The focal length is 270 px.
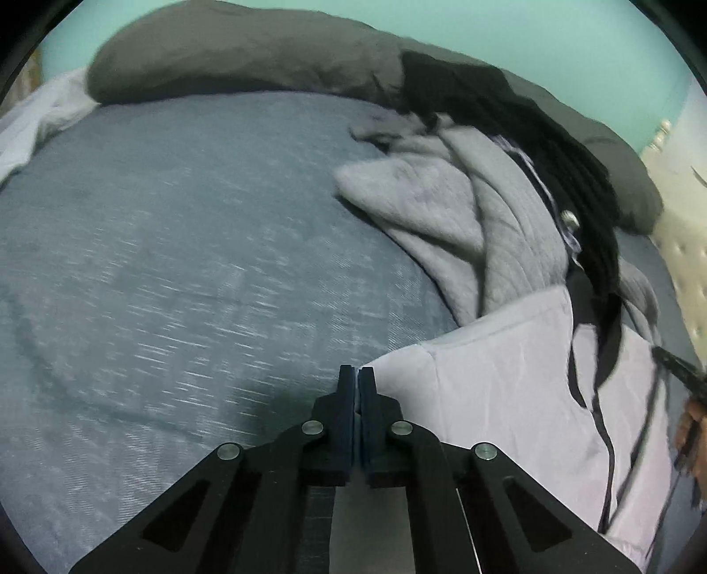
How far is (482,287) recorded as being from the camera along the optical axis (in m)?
0.185

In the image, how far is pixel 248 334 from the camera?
0.486 feet

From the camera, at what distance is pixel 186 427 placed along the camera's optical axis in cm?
11.2

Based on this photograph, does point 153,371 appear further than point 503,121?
No

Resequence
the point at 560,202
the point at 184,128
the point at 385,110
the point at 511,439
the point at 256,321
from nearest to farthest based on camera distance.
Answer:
1. the point at 511,439
2. the point at 256,321
3. the point at 560,202
4. the point at 184,128
5. the point at 385,110

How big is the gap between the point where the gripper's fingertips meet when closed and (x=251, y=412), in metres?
0.056

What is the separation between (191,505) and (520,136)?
337 millimetres

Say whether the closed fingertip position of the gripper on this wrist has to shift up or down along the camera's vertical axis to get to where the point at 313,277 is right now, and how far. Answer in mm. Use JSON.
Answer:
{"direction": "up", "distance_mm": 54}

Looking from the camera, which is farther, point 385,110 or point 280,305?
point 385,110

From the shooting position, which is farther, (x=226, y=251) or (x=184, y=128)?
(x=184, y=128)

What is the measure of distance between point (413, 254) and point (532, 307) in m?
0.094

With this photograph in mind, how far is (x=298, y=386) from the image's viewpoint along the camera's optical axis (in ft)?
0.458

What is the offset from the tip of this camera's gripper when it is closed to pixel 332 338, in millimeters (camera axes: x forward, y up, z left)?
(28, 17, 12)

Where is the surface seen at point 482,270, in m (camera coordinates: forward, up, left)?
(0.186, 0.027, -0.095)

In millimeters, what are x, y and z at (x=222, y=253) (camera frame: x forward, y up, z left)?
(173, 37, 91)

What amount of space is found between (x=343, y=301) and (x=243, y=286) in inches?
2.55

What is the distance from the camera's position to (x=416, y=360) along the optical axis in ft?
0.411

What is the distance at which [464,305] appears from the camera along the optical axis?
183mm

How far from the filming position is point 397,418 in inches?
3.42

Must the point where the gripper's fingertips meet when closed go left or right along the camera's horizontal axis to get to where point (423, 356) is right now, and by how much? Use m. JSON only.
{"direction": "right", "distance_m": 0.033}

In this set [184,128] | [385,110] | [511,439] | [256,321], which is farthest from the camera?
[385,110]

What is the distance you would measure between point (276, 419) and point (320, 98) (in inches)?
17.51

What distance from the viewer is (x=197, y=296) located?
6.00 inches

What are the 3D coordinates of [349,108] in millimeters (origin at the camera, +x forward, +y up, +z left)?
(344, 307, 8)

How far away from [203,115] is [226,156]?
5.64 inches

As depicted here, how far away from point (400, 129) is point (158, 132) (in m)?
0.323

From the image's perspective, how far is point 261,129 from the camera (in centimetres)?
27.6
